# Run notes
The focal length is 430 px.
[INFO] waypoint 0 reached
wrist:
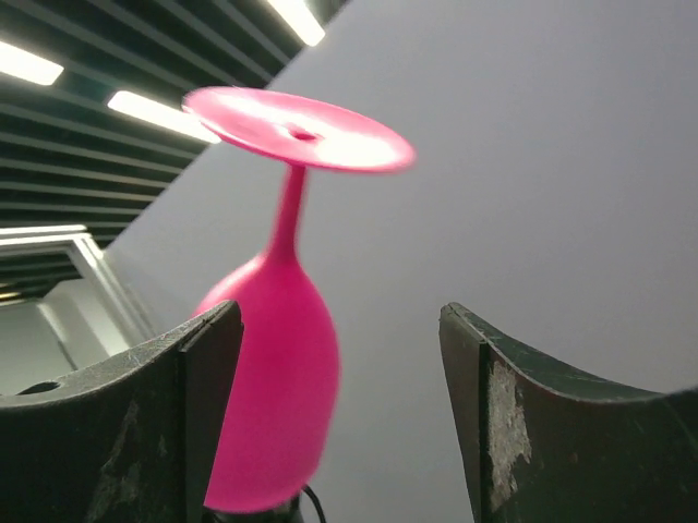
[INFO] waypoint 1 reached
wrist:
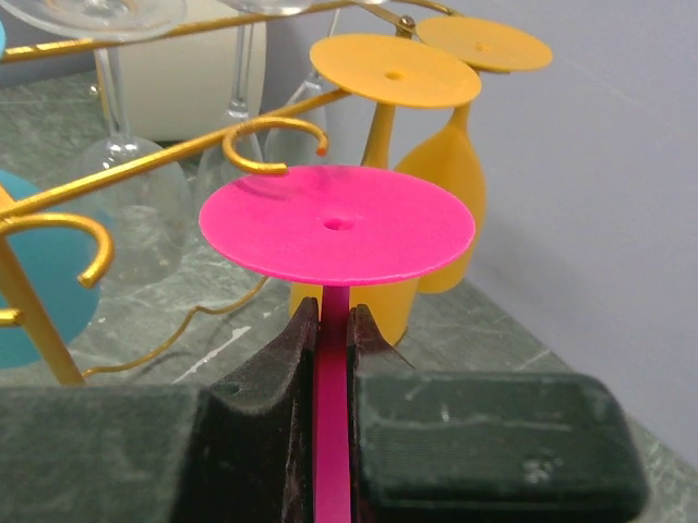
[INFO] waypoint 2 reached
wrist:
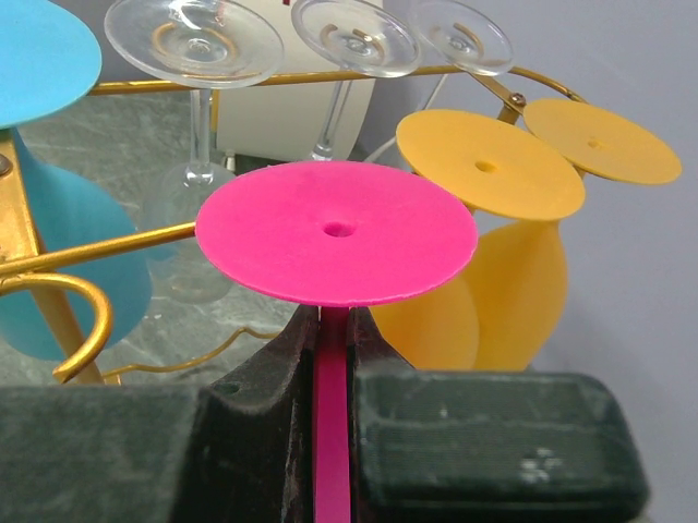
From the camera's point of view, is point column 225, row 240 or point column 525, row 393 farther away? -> Point column 225, row 240.
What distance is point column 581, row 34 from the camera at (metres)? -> 0.38m.
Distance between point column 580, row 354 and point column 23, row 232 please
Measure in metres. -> 0.52m.
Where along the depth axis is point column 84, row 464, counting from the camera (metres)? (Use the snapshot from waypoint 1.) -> 0.03m.
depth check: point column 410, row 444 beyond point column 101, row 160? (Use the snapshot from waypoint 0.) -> No.
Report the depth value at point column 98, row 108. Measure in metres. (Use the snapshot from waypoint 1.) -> 0.62m.
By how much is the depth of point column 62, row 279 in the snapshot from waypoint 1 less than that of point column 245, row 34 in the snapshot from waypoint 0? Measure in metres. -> 2.23m.
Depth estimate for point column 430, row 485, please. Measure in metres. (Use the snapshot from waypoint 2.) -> 0.03m.
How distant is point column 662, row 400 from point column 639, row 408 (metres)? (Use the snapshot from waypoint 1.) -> 0.03m.
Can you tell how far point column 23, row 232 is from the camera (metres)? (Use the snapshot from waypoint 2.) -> 0.11m.
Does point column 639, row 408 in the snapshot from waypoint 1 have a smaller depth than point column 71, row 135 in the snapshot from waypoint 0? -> Yes.
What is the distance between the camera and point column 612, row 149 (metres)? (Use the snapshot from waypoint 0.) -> 0.49m.
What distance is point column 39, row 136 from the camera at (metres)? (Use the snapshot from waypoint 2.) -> 0.55m.
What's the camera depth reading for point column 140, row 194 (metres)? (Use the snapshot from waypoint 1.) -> 0.26m.
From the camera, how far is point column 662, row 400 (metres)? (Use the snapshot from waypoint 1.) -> 0.49m.
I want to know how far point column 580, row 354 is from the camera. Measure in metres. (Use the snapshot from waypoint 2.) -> 0.48m.
